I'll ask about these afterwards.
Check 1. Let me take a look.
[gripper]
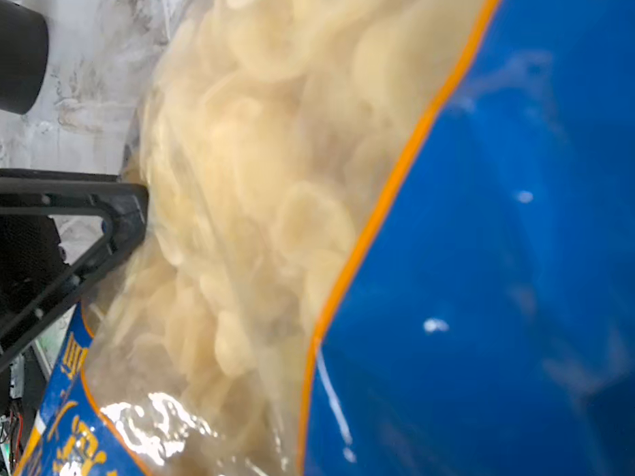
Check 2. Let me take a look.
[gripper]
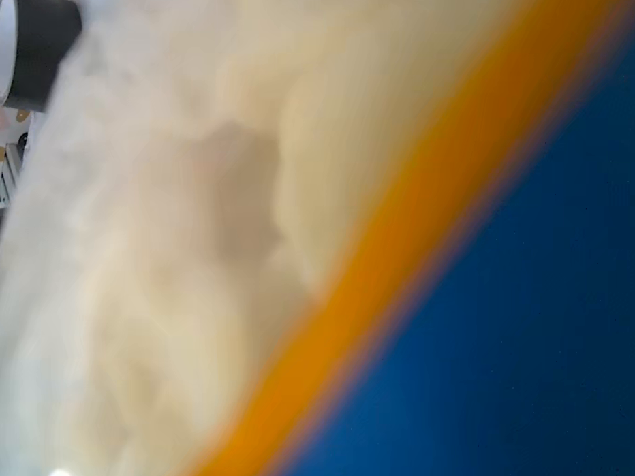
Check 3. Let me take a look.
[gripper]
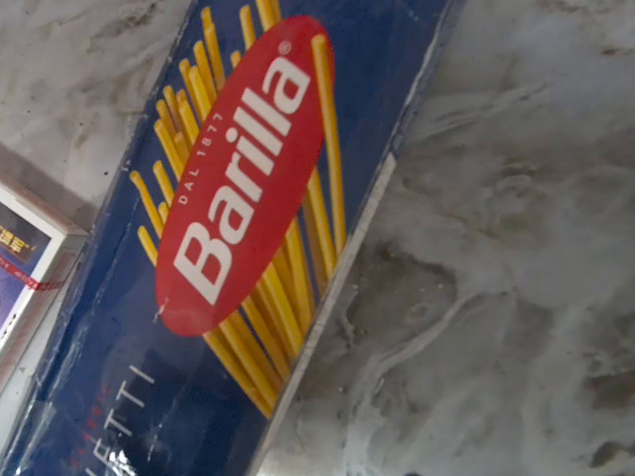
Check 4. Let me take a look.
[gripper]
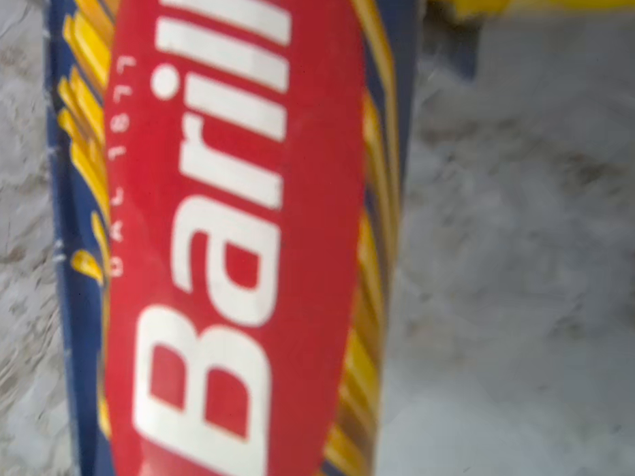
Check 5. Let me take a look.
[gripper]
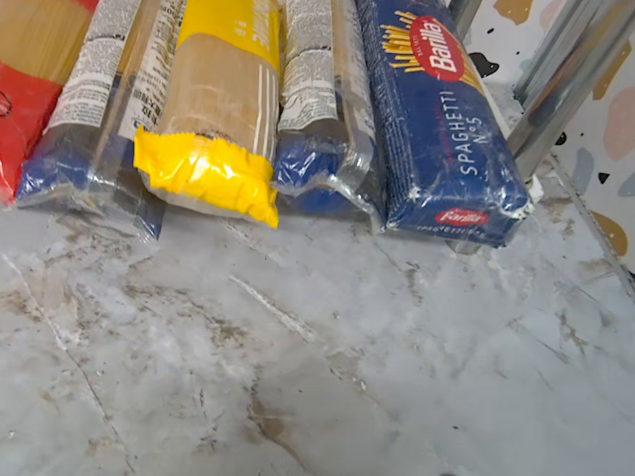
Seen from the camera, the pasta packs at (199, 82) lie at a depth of 26.1cm.
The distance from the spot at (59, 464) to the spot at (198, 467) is 7.2cm.
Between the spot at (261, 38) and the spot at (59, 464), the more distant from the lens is the spot at (261, 38).
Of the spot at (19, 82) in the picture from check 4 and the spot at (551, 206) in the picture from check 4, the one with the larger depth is the spot at (19, 82) in the picture from check 4.
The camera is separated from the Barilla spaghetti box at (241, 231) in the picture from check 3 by 11.8cm.
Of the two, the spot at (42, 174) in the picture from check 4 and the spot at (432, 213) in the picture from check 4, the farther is the spot at (42, 174) in the picture from check 4.
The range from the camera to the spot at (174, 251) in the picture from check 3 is 11.9cm.
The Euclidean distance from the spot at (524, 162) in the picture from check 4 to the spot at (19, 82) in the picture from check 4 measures 40.8cm.
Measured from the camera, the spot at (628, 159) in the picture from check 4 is 24.1cm away.
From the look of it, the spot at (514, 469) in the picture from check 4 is 22.3cm from the camera.
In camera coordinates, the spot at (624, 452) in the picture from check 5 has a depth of 31.6cm.
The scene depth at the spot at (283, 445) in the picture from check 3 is 15.6cm.
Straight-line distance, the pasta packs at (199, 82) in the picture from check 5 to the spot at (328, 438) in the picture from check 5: 20.4cm.
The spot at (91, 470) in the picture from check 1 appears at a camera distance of 10.6cm.
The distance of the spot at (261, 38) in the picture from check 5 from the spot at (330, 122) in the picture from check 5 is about 10.6cm.
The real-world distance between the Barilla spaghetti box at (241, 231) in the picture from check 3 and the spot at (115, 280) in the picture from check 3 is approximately 3.9cm.
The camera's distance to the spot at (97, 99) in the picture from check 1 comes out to 31.9cm.
